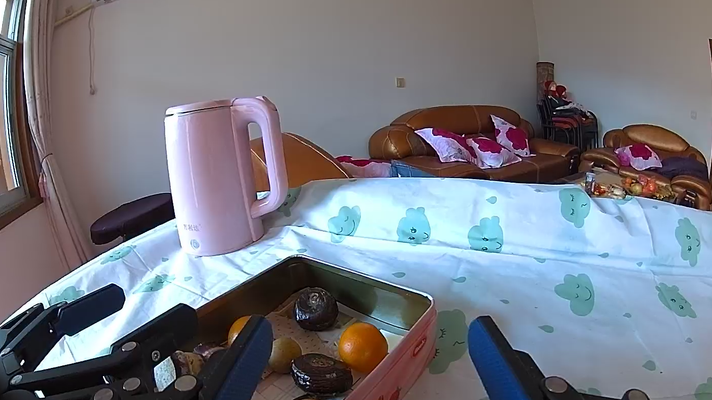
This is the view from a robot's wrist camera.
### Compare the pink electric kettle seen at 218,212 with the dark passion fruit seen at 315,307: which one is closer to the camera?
The dark passion fruit.

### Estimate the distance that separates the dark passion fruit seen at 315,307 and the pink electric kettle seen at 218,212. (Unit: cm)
23.8 centimeters.

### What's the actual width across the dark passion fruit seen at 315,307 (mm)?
37 millimeters.

